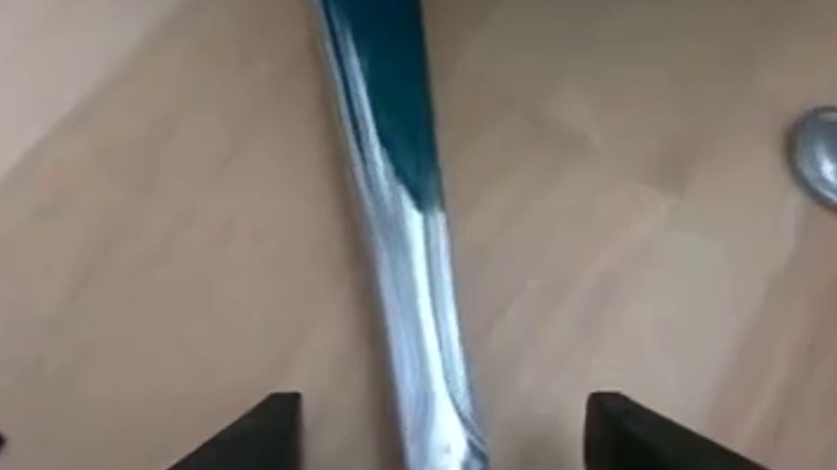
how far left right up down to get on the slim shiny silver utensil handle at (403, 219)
0.6 centimeters left; 2.8 centimeters up.
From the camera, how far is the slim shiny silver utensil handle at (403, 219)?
10.5 centimeters.
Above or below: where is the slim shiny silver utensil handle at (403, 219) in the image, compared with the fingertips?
Above.
